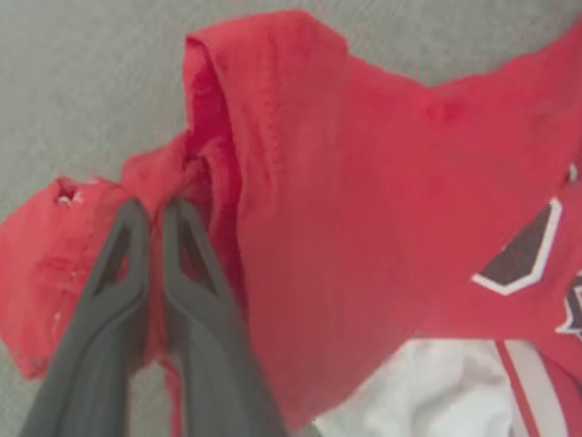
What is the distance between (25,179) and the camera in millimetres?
235

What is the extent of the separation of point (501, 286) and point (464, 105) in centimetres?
7.4

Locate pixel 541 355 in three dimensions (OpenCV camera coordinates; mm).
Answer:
(94, 52, 220)

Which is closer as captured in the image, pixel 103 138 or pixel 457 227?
pixel 457 227

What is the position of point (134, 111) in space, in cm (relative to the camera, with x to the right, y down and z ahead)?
(-7.7, -5.3, 24.2)

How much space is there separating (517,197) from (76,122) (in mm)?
196

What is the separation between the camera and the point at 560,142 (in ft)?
0.69

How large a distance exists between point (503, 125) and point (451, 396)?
107 millimetres

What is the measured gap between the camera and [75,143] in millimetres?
239

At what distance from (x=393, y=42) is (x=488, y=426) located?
0.546ft

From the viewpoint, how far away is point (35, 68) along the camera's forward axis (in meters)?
0.25

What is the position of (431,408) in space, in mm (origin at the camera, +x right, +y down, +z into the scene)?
(53, 73, 216)

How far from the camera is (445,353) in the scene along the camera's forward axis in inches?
8.61

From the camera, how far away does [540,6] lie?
0.25 meters

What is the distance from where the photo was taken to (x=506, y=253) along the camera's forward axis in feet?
0.65

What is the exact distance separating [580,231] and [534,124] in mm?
45

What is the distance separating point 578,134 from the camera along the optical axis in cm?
21.8

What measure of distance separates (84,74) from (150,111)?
0.151 feet

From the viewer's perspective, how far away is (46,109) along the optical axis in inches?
9.66
